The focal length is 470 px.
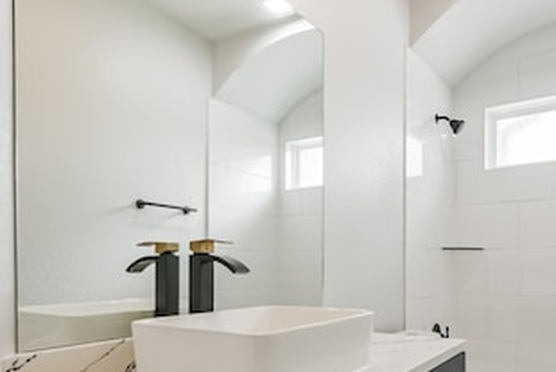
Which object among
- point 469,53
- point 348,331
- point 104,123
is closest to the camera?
point 348,331

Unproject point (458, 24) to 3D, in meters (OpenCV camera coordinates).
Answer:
(1.00, -0.87, 2.63)

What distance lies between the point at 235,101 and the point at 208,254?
0.53m

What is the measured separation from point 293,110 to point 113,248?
2.76 ft

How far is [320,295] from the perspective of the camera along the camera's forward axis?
1.71 m

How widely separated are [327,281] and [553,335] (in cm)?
165

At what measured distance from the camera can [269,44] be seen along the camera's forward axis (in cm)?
169

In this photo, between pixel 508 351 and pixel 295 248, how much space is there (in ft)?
5.90

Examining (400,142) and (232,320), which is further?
(400,142)

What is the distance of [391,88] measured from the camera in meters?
2.38

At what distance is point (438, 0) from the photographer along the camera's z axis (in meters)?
2.58

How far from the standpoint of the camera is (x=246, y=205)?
156 cm

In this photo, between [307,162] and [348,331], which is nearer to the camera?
[348,331]

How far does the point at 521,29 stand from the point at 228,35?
6.74 feet

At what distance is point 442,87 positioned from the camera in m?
2.95

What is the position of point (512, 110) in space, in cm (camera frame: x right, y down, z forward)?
(148, -47, 289)

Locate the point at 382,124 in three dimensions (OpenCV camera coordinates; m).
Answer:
(0.51, -0.28, 2.26)

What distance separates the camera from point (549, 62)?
108 inches

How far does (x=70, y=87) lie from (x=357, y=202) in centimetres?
119

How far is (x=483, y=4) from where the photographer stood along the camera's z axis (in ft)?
8.33

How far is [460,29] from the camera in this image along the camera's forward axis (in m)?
2.67

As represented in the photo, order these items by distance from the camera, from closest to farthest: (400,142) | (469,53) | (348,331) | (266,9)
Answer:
(348,331) < (266,9) < (400,142) < (469,53)

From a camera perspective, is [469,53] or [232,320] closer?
[232,320]
